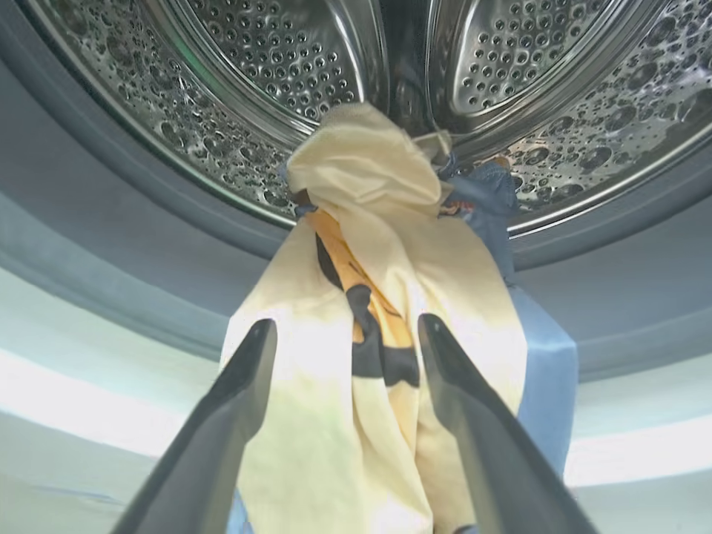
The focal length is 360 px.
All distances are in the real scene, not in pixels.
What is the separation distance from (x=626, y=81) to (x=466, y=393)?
1.162ft

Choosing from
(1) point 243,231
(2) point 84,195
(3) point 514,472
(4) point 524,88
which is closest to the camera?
(3) point 514,472

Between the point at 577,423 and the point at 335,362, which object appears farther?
the point at 577,423

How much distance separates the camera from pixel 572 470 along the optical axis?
177mm

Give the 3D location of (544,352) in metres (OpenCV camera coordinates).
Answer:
(0.065, 0.030, 0.127)

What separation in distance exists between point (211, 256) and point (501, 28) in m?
0.346

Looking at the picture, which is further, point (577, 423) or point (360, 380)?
point (577, 423)

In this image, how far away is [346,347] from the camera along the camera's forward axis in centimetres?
12.1

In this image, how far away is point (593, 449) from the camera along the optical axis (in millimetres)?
175

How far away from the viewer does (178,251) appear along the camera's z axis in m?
0.135

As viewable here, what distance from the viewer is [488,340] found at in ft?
0.406

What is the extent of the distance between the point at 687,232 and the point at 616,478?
12.1cm

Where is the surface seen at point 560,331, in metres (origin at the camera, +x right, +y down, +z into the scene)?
(0.071, 0.023, 0.129)

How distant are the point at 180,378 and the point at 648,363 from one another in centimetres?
18.9

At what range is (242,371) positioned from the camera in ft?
0.270

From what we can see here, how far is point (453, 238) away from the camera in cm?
16.4

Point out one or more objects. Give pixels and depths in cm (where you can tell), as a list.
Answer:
- clothes (369, 185): 18.3 cm
- steel drum (222, 66)
- grey seal (125, 244): 12.1 cm

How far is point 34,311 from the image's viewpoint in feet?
0.421
